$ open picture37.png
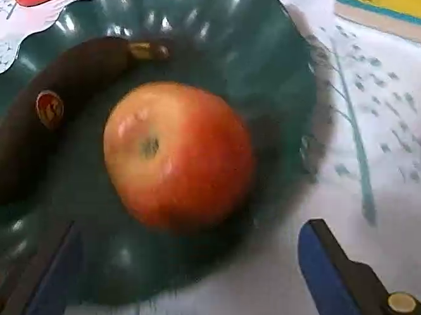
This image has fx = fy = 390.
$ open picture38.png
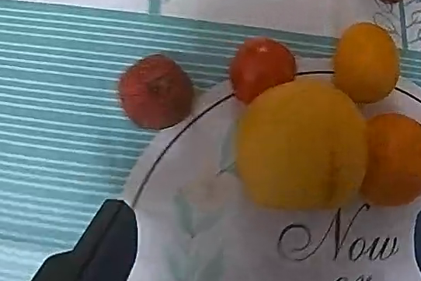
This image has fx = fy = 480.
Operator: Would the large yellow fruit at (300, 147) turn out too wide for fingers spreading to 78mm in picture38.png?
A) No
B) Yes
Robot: A) No
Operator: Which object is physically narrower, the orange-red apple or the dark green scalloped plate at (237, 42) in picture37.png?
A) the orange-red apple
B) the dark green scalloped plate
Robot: A) the orange-red apple
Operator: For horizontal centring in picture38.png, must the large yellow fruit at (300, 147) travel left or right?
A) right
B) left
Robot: B) left
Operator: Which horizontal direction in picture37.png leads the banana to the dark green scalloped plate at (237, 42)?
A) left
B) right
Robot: B) right
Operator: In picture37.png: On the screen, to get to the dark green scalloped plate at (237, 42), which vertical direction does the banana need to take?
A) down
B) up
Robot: B) up
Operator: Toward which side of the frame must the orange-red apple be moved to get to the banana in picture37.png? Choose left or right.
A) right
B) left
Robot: B) left
